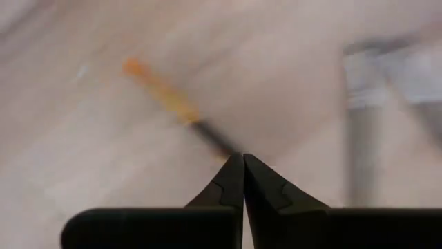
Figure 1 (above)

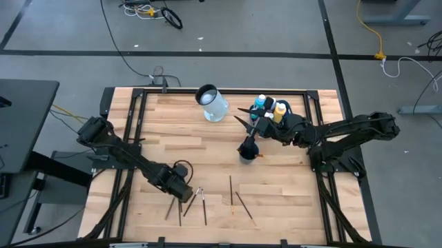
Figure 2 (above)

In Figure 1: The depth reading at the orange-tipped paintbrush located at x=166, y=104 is 11.6 centimetres.
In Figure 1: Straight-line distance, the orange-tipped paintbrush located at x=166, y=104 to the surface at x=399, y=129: 14.3 centimetres.
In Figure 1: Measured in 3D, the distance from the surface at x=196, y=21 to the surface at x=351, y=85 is 9.2 centimetres.
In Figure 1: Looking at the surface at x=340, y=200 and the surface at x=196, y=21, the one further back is the surface at x=340, y=200.
